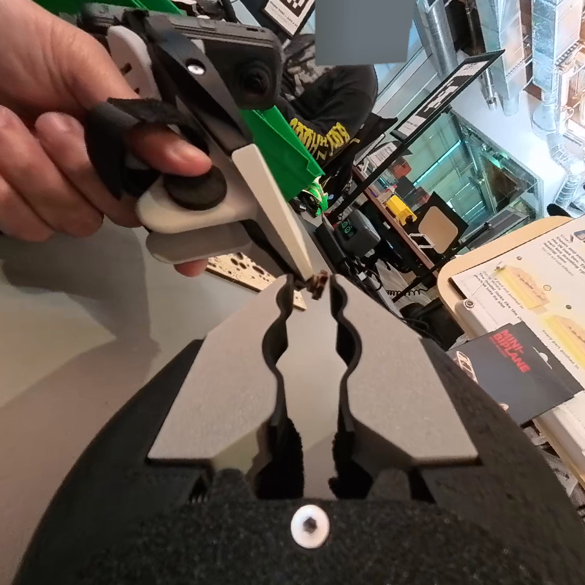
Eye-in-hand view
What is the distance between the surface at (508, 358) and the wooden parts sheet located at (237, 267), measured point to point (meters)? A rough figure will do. 0.30
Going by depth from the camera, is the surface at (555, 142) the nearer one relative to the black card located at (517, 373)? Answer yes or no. no
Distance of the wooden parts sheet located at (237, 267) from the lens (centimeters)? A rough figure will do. 31
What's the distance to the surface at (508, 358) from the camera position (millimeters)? 319
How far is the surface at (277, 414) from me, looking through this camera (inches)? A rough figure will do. 3
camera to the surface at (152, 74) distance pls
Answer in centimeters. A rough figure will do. 16
